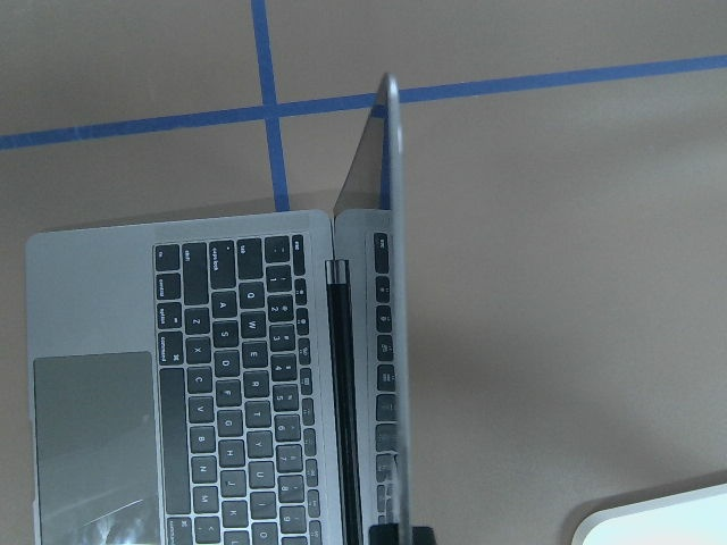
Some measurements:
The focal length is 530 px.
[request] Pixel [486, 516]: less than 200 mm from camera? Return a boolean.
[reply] false
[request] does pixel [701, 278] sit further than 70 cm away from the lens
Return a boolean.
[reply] false
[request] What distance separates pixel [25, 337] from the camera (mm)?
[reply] 365 mm
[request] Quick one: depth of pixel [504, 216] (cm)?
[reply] 37.6 cm
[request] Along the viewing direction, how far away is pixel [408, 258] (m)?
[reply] 0.374 m
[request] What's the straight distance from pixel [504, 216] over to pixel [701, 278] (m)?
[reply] 0.148 m
